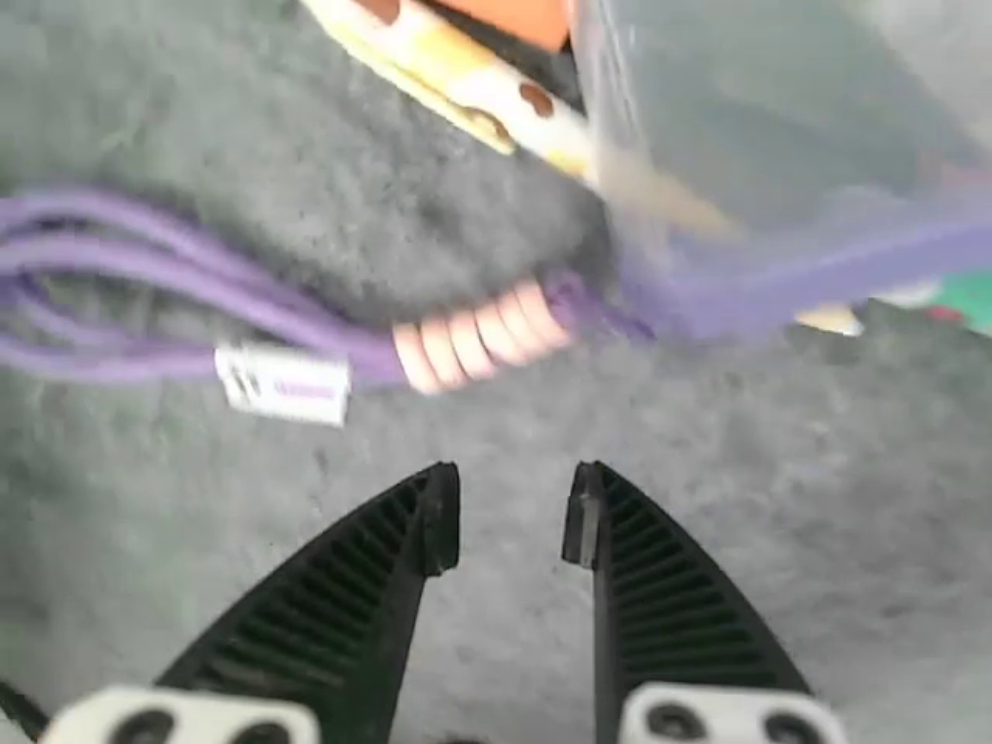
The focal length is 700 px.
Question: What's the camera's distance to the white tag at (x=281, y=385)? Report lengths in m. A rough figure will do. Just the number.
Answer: 0.17

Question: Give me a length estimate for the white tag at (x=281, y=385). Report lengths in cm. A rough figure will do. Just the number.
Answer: 3

